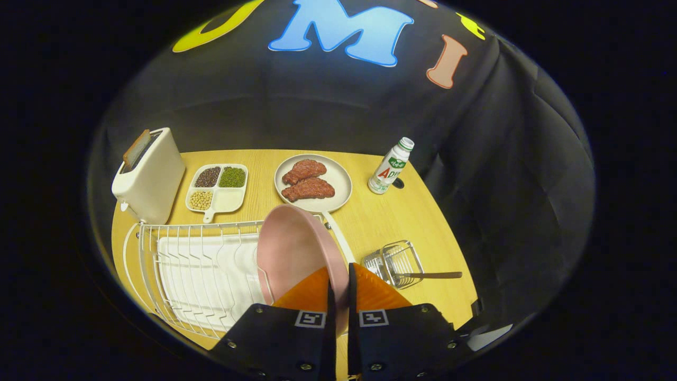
Give the pixel coordinates of any basket.
x=394, y=262
Give the pixel coordinates of the pink plate.
x=296, y=248
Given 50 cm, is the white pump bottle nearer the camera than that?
There isn't a white pump bottle in this view.
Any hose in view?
No
